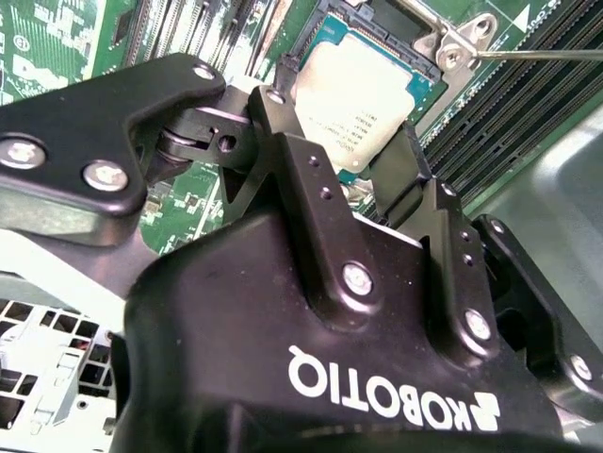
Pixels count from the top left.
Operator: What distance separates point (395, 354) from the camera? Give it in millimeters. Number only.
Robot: 62
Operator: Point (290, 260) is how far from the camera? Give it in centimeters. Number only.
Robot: 6.6
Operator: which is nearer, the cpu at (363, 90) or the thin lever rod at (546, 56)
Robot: thin lever rod
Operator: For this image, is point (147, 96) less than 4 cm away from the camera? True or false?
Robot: False.
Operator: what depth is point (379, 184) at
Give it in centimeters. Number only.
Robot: 13.7
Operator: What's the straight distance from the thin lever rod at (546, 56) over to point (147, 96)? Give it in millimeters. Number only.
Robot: 107
